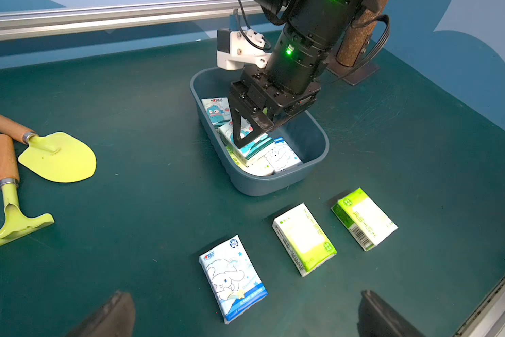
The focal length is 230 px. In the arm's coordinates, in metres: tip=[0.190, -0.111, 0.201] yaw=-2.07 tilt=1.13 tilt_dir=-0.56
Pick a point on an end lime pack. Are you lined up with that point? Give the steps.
End lime pack: at (367, 222)
Going straight down, the gripper lands at: (224, 328)
Offset right in the picture: about 0.187 m
Offset up in the picture: about 0.112 m
Picture right, in the arm's axes = (cos(yaw), sin(yaw)) = (cos(-2.07), sin(-2.07)) = (-0.479, -0.878)
Picture up, in the arm's axes = (-sin(yaw), cos(yaw)) = (0.878, -0.479)
Move = offset right * picture right + offset up * picture up = 0.187 * (-0.479, -0.878) + 0.112 * (0.878, -0.479) = (0.009, -0.218) m
New position = tip + move = (0.190, -0.111) + (0.009, -0.218) = (0.199, -0.329) m
Length of the move = sqrt(0.009^2 + (-0.218)^2) = 0.218 m
Lined up (within 0.02 m)? 0.218 >= 0.02, so no
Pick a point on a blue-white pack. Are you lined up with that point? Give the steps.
Blue-white pack: at (235, 282)
Going straight down, the gripper lands at: (224, 328)
Offset right in the picture: about 0.009 m
Offset up in the picture: about 0.038 m
Picture right, in the arm's axes = (cos(yaw), sin(yaw)) = (cos(-2.07), sin(-2.07)) = (-0.479, -0.878)
Picture up, in the arm's axes = (-sin(yaw), cos(yaw)) = (0.878, -0.479)
Move = offset right * picture right + offset up * picture up = 0.009 * (-0.479, -0.878) + 0.038 * (0.878, -0.479) = (0.029, -0.026) m
New position = tip + move = (0.190, -0.111) + (0.029, -0.026) = (0.219, -0.137) m
Length of the move = sqrt(0.029^2 + (-0.026)^2) = 0.039 m
Lined up (within 0.02 m)? 0.039 >= 0.02, so no
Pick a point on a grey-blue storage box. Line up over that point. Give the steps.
Grey-blue storage box: at (303, 134)
Going straight down, the gripper lands at: (224, 328)
Offset right in the picture: about 0.118 m
Offset up in the picture: about 0.255 m
Picture right, in the arm's axes = (cos(yaw), sin(yaw)) = (cos(-2.07), sin(-2.07)) = (-0.479, -0.878)
Picture up, in the arm's axes = (-sin(yaw), cos(yaw)) = (0.878, -0.479)
Move = offset right * picture right + offset up * picture up = 0.118 * (-0.479, -0.878) + 0.255 * (0.878, -0.479) = (0.167, -0.226) m
New position = tip + move = (0.190, -0.111) + (0.167, -0.226) = (0.357, -0.337) m
Length of the move = sqrt(0.167^2 + (-0.226)^2) = 0.281 m
Lined up to begin with (within 0.02 m)? 0.281 >= 0.02, so no
